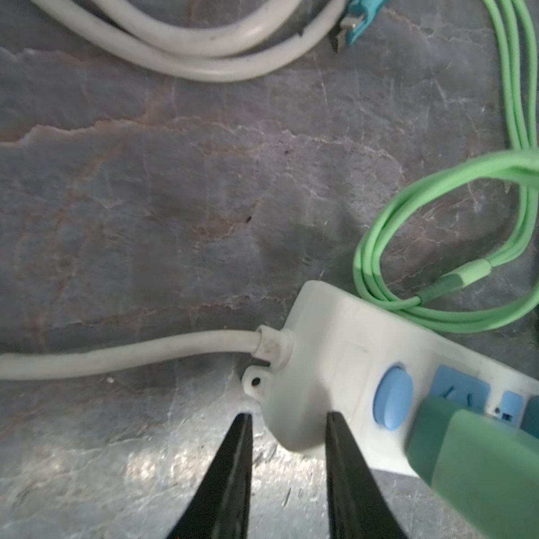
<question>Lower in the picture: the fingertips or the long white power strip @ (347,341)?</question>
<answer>The fingertips</answer>
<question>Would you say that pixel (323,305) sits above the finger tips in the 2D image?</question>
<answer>Yes</answer>
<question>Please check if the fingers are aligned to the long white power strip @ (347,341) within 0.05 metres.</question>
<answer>Yes</answer>
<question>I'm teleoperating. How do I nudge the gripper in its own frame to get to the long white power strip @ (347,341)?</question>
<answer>0.021 metres right; 0.023 metres up; 0.013 metres forward</answer>
